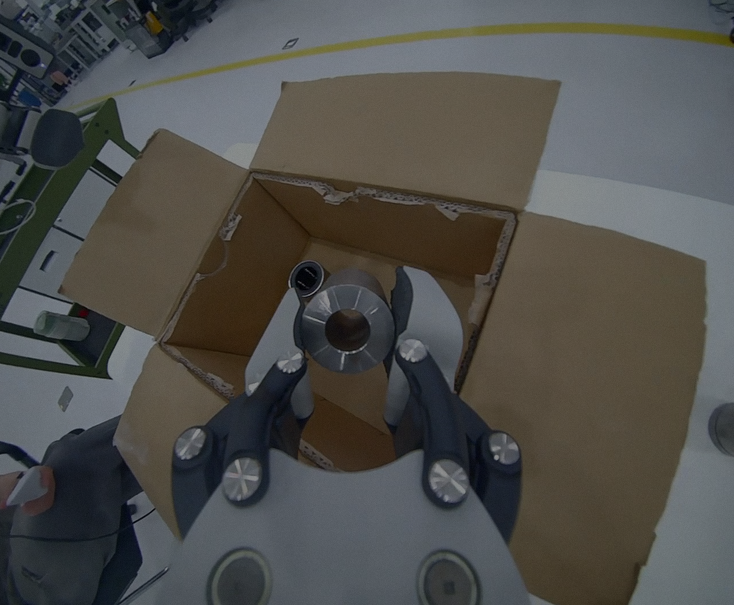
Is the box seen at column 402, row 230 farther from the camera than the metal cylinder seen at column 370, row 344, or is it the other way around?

the box

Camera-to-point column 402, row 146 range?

246 mm

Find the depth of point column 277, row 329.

99 mm

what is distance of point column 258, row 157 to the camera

326 mm

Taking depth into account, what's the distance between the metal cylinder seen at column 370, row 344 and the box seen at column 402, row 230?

219 mm

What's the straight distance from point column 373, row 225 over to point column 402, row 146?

94 mm

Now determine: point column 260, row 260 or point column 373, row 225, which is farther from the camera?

point column 260, row 260

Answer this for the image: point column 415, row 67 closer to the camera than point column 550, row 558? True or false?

false

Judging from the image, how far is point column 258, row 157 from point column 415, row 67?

1664 mm

